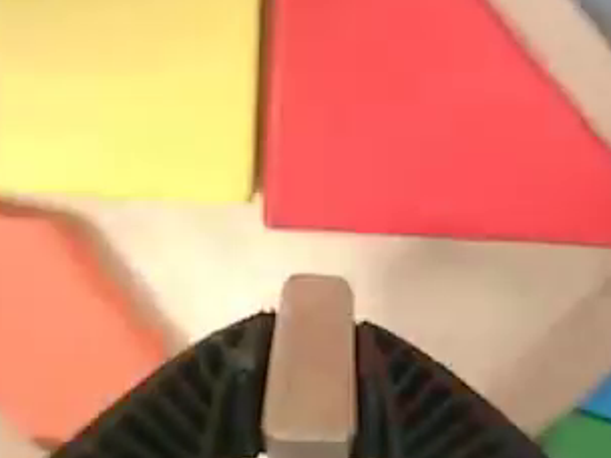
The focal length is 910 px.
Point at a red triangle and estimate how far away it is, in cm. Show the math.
Pixel: (417, 121)
Edge pixels: (263, 178), (484, 0)
Span in pixels = sqrt((484 - 263)^2 + (178 - 0)^2) = 284 px
Physical span ≈ 4.3 cm
Depth = focal length * physical span / span in pixels = 910 * 4.3 / 284 = 13.8 cm
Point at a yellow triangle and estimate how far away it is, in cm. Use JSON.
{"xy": [99, 75], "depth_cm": 13.7}
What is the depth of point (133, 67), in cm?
13.7
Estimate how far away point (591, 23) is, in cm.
15.2
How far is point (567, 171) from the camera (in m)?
0.146
